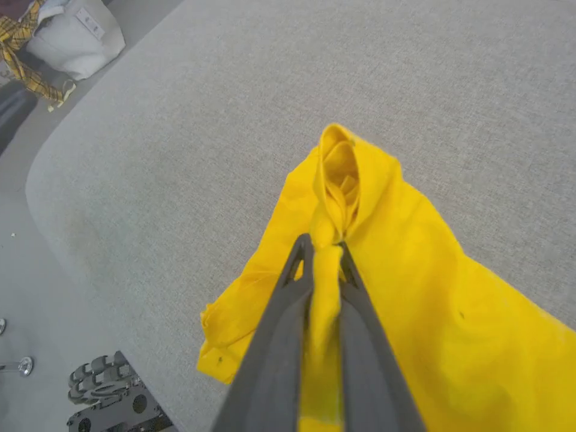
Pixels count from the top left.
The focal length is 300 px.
### I'm trying to figure out if the surface at (499, 333) or the surface at (515, 40) is closer to the camera. Which?
the surface at (499, 333)

### What distance is the surface at (99, 185) from the camera at?
33.5 cm

### Next: the surface at (146, 345) or the surface at (536, 191), which is closer to the camera?
the surface at (536, 191)

### Estimate depth: the surface at (461, 137).
20.2 cm

